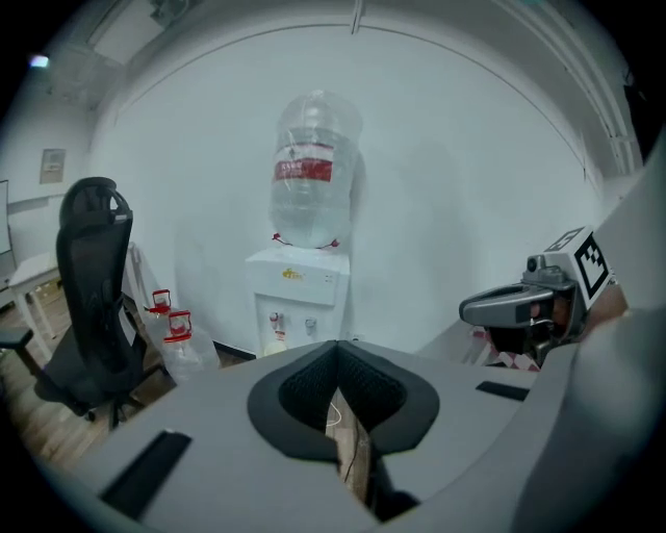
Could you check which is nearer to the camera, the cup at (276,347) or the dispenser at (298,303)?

dispenser

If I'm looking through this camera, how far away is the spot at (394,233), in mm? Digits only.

628

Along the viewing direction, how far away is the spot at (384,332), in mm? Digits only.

769

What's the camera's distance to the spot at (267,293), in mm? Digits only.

420

